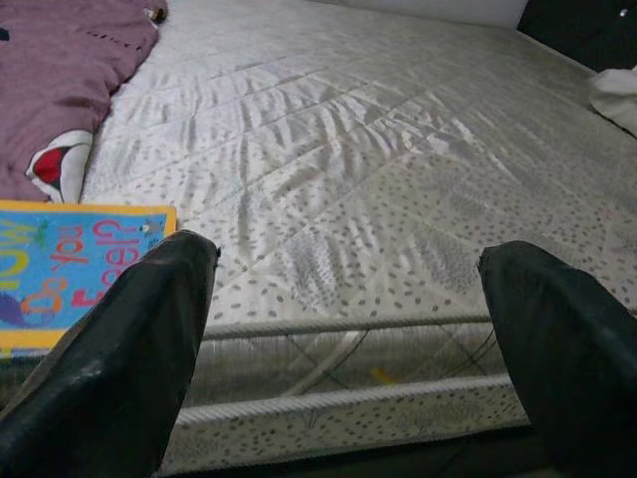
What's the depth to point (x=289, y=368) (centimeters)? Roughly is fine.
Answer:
34 centimeters
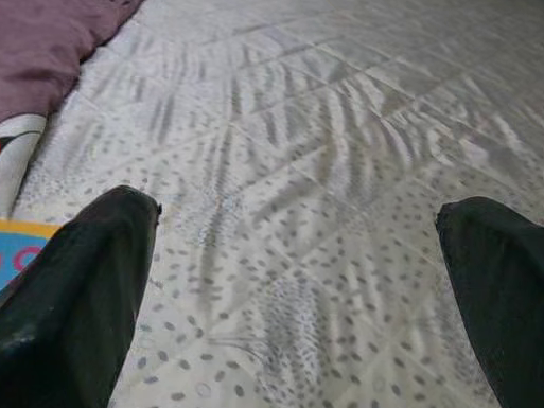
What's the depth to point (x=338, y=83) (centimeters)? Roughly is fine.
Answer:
63 centimeters
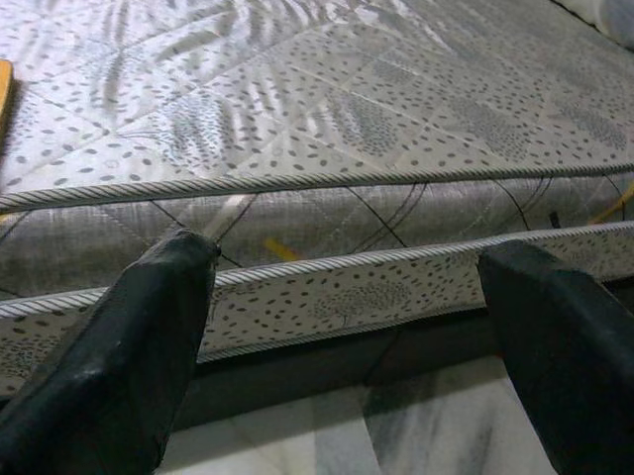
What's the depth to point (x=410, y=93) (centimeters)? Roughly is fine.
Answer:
44 centimeters
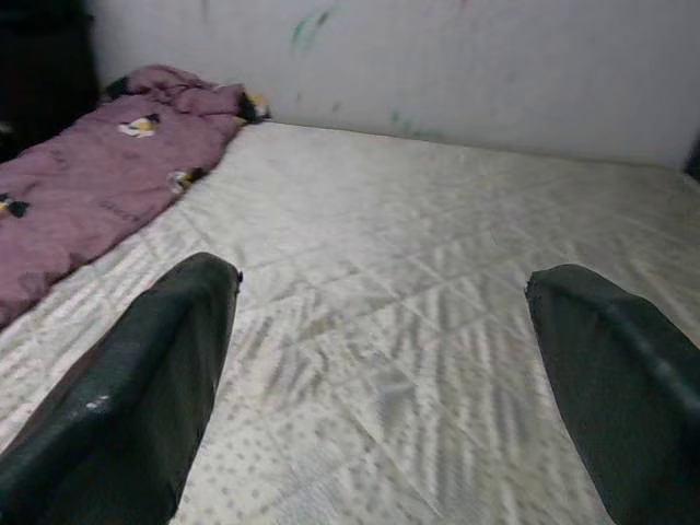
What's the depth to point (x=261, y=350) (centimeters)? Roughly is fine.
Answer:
61 centimeters
